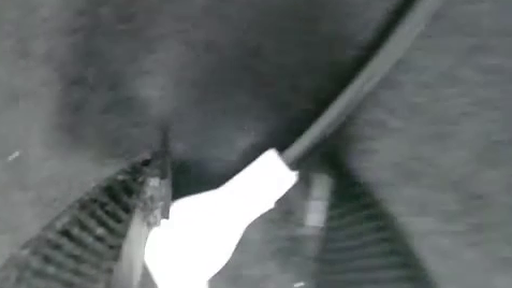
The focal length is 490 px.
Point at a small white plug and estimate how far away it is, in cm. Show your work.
Pixel: (192, 243)
Endpoints: (170, 206), (231, 256)
Apparent span = √((231 − 170)² + (256 − 206)²) = 79 px
Real span ≈ 2.0 cm
Depth = focal length × real span / apparent span = 490 × 2.0 / 79 = 12.4 cm
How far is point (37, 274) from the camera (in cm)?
8.6
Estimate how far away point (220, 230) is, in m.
0.12
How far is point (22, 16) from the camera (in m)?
0.10
